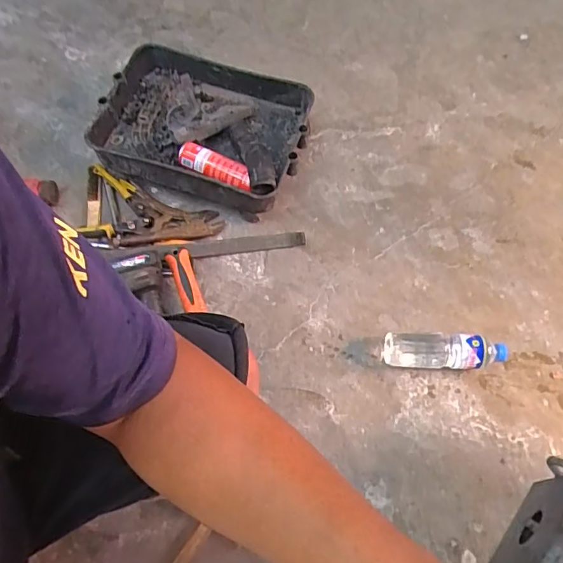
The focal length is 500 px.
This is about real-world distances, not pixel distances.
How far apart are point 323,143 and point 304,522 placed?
0.917 metres

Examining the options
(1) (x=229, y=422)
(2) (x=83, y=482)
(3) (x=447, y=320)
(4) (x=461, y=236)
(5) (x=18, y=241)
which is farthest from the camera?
(4) (x=461, y=236)

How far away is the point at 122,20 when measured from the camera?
1.202 m

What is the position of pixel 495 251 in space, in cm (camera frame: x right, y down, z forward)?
(43.3, -6.1, 101.4)

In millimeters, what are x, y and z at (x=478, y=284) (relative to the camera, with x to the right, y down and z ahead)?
(384, 7, 977)

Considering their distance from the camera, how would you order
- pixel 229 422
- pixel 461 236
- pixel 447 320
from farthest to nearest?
pixel 461 236 > pixel 447 320 > pixel 229 422

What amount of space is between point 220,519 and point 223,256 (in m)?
0.687

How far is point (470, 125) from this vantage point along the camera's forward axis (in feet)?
3.777

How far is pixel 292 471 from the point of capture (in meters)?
0.315

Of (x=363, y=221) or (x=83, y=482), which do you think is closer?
(x=83, y=482)

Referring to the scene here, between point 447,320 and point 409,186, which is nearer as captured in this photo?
point 447,320

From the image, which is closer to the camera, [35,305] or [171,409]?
[35,305]

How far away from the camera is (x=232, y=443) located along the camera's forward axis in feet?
1.079

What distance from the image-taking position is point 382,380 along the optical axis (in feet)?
2.925

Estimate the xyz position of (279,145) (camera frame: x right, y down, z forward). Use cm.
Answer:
(-0.3, -28.0, 102.9)

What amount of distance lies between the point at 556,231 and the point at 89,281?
1007 mm

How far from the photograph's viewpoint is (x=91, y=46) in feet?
3.911

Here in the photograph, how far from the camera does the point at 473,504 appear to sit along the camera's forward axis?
2.673ft

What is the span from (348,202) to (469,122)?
0.380 metres

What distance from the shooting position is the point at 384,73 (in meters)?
1.210

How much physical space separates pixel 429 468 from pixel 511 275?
41.5cm

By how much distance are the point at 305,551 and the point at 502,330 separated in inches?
29.99

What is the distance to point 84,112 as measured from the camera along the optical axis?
3.524 ft
